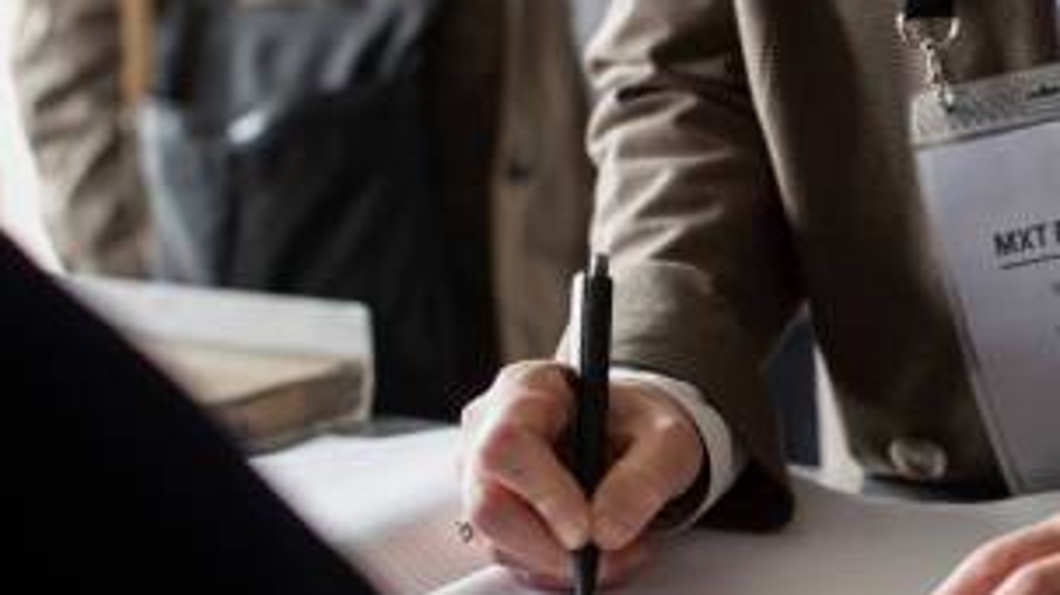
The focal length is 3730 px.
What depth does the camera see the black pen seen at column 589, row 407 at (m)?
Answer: 1.37
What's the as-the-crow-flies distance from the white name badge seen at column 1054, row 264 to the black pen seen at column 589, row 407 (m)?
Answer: 0.21
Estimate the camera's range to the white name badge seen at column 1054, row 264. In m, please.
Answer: 1.48
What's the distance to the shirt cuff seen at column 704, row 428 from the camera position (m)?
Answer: 1.40
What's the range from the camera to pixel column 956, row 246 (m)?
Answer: 1.49
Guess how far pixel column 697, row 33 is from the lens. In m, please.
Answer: 1.58
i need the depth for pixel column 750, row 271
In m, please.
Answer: 1.54
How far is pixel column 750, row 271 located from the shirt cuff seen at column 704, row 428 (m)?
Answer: 0.16
